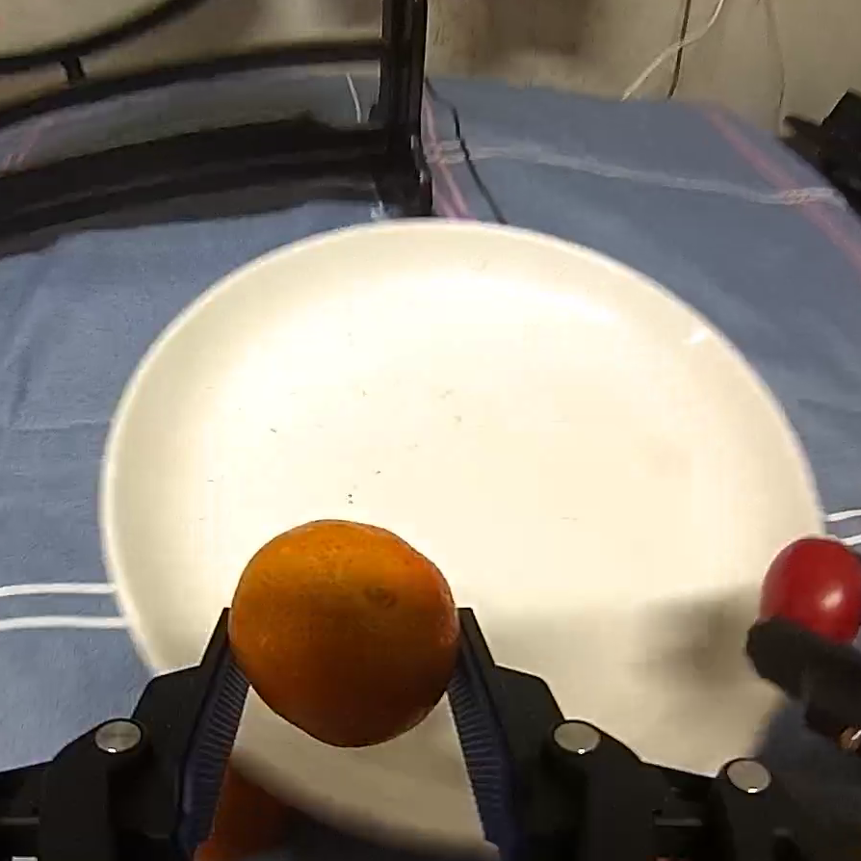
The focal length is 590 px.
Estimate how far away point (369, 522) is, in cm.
20.4
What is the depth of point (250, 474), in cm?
21.3
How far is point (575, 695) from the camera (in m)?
0.167
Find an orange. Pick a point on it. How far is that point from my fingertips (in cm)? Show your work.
Where the fingertips would meet: pixel (344, 634), depth ≈ 13.1 cm
Orange: pixel (345, 630), depth ≈ 9.3 cm
Ahead = object depth − fingertip depth = 9.3 − 13.1 = -3.8 cm
Right of the fingertips ≈ 0.0 cm
Down from the fingertips ≈ -1.1 cm
Distance = √(ahead² + right² + down²) = √((-3.8)² + 0.0² + (-1.1)²) = 4.0 cm
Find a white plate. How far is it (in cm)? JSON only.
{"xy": [495, 396], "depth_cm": 23.6}
